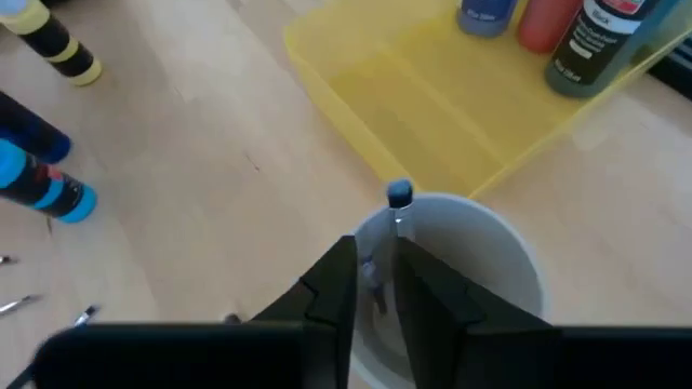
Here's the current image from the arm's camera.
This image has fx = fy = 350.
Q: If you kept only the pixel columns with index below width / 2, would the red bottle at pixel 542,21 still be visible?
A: no
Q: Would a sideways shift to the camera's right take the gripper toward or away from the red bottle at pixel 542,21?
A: toward
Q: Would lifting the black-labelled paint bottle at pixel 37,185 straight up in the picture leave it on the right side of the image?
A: no
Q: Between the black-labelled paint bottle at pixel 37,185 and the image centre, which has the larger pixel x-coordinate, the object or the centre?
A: the centre
